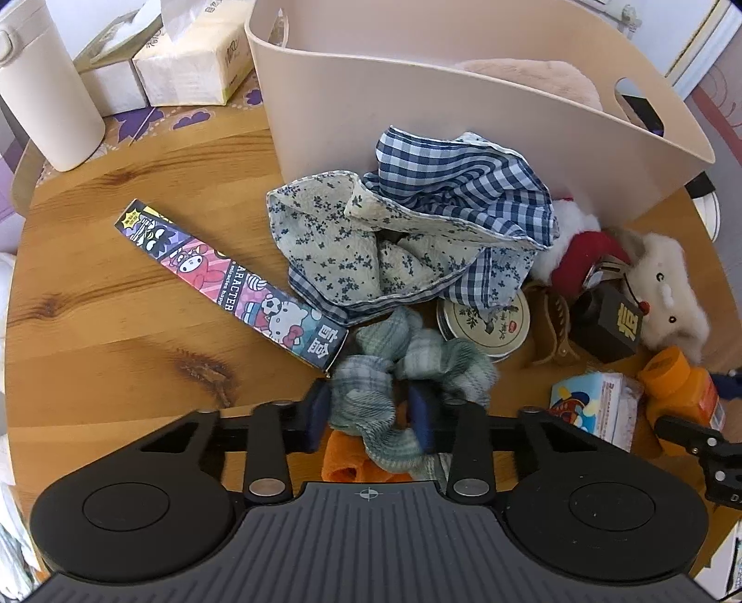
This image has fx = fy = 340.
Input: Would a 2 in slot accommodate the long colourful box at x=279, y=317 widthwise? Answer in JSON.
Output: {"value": true}
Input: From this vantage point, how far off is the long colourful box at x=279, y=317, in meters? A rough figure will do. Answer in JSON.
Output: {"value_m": 0.18}
